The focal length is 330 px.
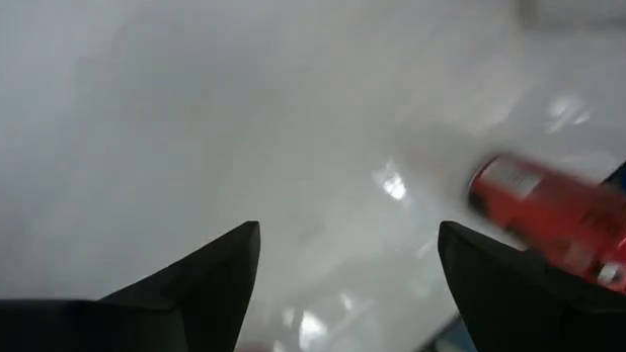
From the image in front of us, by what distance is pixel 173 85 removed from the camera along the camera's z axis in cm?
16.0

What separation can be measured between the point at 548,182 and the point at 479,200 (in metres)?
0.050

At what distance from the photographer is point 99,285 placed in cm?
18.6

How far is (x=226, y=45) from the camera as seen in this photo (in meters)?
0.162

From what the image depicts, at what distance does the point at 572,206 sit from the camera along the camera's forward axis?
204 mm

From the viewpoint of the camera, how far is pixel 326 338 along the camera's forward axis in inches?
11.27

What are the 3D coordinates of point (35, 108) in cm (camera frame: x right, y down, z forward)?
(-12.1, -2.9, 14.3)

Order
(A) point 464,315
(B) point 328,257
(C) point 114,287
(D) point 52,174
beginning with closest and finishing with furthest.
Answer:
(A) point 464,315
(D) point 52,174
(C) point 114,287
(B) point 328,257

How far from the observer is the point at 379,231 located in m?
0.258

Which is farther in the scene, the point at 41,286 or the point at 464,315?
the point at 41,286

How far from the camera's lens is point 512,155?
10.82 inches

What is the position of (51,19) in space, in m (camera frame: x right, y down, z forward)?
(-0.106, -0.063, 0.133)

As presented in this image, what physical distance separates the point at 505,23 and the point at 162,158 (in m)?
0.238

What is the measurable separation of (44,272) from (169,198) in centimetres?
7.3

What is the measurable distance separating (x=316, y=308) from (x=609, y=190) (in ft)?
0.724

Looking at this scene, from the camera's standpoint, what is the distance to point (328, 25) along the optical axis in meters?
0.178

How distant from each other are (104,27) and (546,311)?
0.180 meters

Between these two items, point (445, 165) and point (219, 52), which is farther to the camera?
point (445, 165)

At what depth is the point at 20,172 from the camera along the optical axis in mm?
150

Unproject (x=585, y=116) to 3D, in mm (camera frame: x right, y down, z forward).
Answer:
(258, -56, 304)

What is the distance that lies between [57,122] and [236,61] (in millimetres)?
86

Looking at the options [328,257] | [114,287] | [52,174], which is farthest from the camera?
[328,257]

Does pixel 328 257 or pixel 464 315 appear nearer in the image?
pixel 464 315
